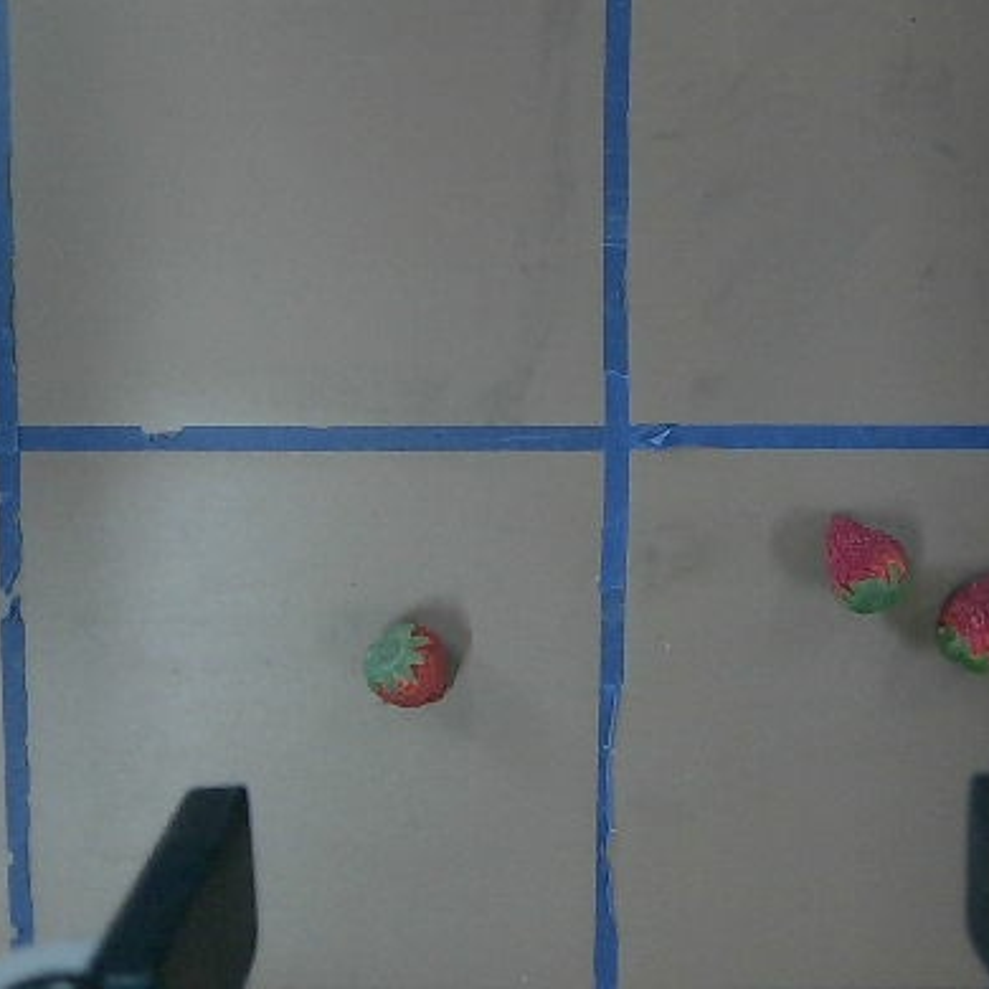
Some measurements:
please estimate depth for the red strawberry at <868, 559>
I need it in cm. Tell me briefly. The red strawberry at <868, 559> sits about 44.5 centimeters away.
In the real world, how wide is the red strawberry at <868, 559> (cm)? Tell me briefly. About 2.8 centimeters.
